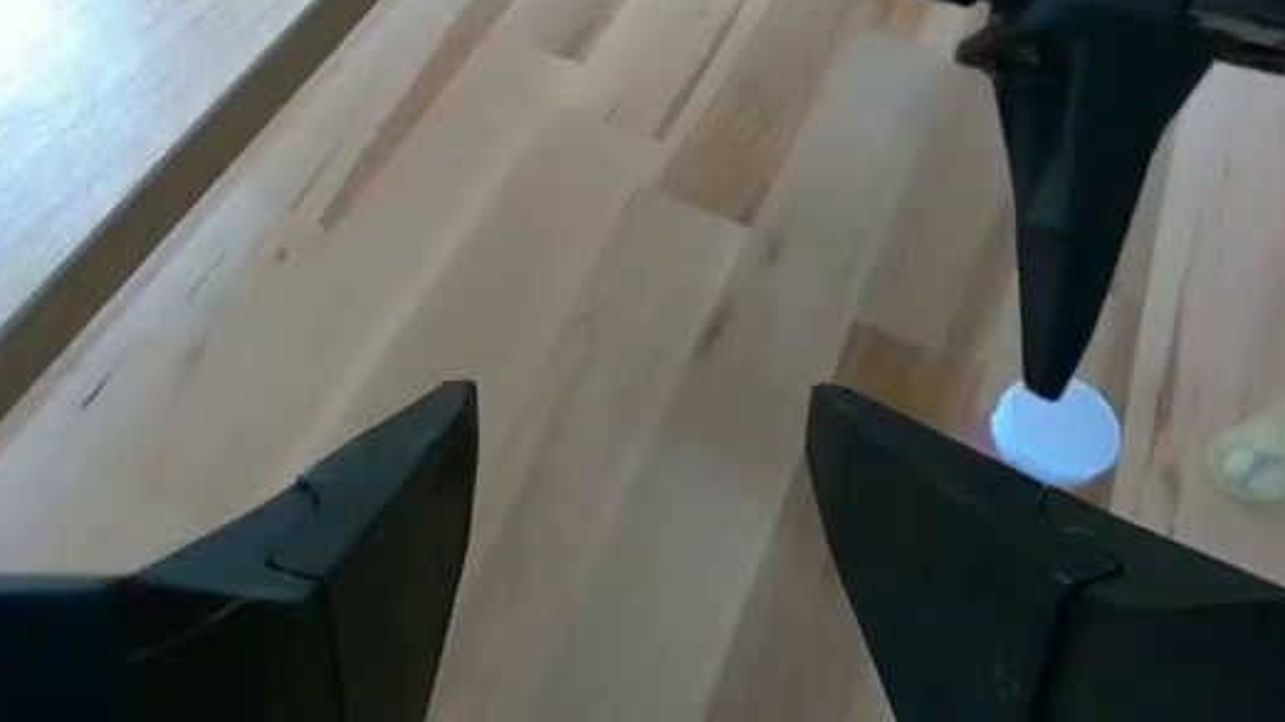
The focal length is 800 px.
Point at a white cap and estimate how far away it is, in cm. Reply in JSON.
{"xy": [1056, 436], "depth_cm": 18.5}
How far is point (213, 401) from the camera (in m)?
0.26
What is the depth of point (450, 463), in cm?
8.7
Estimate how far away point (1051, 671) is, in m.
0.06
